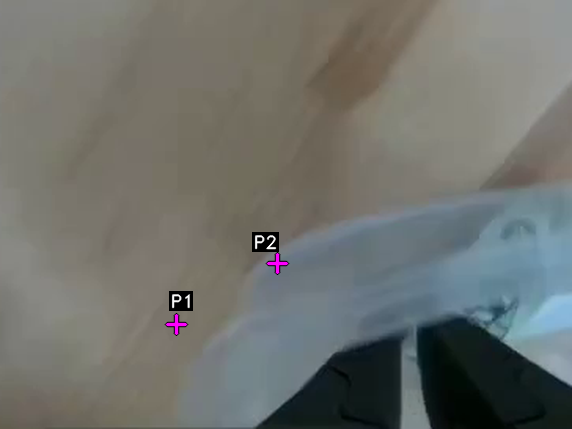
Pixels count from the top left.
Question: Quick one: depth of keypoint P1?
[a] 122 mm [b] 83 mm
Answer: a

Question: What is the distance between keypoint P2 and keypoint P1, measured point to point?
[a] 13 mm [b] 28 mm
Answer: b

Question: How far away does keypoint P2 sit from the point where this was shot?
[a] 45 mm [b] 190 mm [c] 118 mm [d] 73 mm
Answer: c

